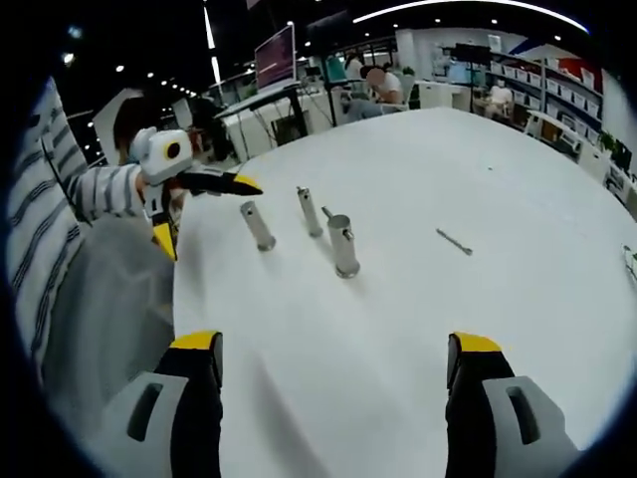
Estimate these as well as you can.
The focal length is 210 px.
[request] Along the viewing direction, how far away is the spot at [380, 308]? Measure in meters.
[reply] 0.180 m from the camera.
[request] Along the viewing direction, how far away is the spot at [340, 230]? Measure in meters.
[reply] 0.167 m from the camera.
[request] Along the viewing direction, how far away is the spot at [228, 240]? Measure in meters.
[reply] 0.293 m from the camera.
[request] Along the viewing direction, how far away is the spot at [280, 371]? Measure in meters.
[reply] 0.153 m from the camera.
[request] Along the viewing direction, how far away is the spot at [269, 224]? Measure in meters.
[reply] 0.300 m from the camera.
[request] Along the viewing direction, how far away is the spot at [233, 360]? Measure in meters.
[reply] 0.163 m from the camera.
